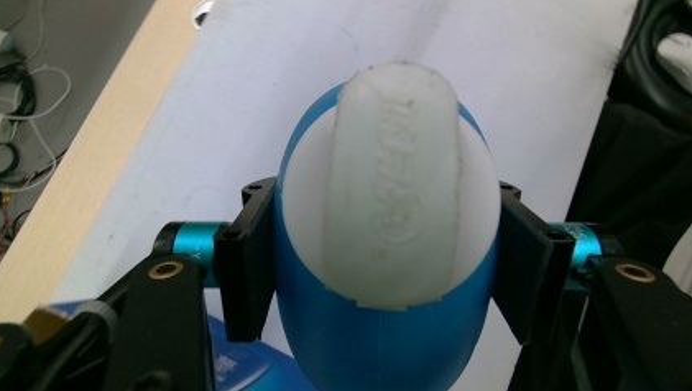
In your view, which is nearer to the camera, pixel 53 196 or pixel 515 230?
pixel 515 230

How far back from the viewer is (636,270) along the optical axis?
71 millimetres

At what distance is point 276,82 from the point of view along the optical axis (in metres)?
0.45

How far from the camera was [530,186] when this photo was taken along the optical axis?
417mm

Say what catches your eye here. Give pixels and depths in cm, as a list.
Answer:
- blue bottle [383, 327]: 7.7 cm
- white cap [392, 202]: 6.6 cm

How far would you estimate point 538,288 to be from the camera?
7.7cm

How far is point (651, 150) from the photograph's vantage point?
1.296ft

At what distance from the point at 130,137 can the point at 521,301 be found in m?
0.50

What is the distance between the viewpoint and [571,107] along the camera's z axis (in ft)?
1.42

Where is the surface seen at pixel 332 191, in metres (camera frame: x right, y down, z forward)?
(-0.002, -0.001, 0.067)

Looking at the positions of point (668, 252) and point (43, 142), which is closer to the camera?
point (668, 252)

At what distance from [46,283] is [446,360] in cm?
51.7

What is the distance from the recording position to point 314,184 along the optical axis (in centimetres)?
7.5

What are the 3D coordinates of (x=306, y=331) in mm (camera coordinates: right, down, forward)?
(-10, 33, 86)

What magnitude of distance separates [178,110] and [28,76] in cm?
120.6

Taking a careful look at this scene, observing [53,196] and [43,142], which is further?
[43,142]

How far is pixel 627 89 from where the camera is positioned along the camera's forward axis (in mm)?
429

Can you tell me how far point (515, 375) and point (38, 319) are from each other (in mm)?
438
